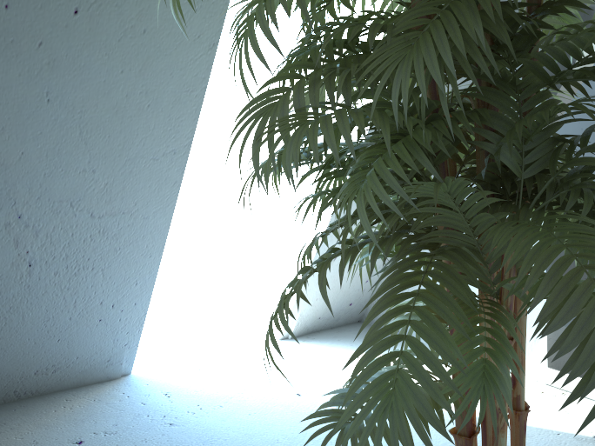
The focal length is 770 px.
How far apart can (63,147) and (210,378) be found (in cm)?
117

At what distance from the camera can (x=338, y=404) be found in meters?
1.20

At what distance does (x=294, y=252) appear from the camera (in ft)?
10.2

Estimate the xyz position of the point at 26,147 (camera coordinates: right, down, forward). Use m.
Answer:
(-0.71, -0.20, 1.98)

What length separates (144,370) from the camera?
2979 mm

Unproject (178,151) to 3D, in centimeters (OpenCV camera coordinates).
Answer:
(-35, -21, 226)

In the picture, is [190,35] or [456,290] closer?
[456,290]

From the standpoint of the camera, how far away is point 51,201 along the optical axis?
216 cm

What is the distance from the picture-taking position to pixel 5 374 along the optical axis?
258cm

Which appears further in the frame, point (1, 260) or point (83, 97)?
point (1, 260)

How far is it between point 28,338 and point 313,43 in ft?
5.57

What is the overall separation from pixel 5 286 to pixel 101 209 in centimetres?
38

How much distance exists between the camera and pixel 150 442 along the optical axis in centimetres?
233

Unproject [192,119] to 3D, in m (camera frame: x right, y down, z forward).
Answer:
(-0.30, -0.30, 2.20)

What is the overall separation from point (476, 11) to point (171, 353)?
7.89ft

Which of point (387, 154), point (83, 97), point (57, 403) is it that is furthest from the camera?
point (57, 403)

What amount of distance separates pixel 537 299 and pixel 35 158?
1530 millimetres

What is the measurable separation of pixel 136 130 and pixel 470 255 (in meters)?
1.25

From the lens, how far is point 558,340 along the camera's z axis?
853 mm

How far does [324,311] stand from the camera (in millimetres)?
3327

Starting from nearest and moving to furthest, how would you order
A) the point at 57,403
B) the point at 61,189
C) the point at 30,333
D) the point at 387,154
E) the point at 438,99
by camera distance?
1. the point at 387,154
2. the point at 438,99
3. the point at 61,189
4. the point at 30,333
5. the point at 57,403

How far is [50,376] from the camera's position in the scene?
2711 millimetres

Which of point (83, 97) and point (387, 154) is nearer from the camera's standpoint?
point (387, 154)
